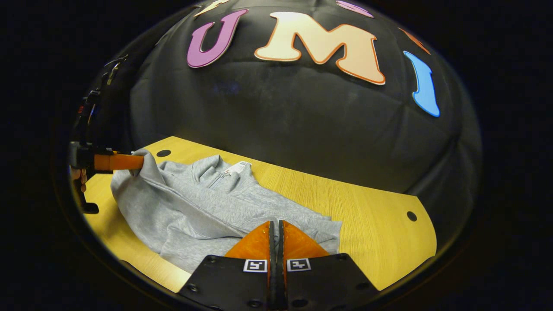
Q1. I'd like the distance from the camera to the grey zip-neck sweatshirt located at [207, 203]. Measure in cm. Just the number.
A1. 23.5

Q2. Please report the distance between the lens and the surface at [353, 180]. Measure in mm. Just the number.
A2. 409

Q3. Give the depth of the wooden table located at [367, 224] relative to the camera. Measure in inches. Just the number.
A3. 9.6

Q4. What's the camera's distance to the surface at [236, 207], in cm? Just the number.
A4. 23.8

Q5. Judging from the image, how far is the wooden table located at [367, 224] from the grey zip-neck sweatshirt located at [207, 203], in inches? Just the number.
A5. 14.1

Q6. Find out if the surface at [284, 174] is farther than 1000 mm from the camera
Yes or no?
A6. No.

